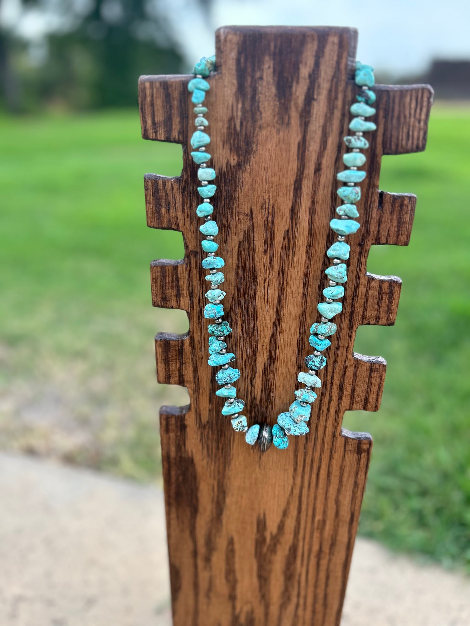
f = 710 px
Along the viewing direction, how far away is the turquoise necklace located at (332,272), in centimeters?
About 39.9 cm.
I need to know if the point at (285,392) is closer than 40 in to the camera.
Yes.
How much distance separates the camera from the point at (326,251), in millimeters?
About 410 mm.
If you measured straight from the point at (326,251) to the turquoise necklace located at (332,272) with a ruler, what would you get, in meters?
About 0.017 m.
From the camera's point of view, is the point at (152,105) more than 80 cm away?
No.
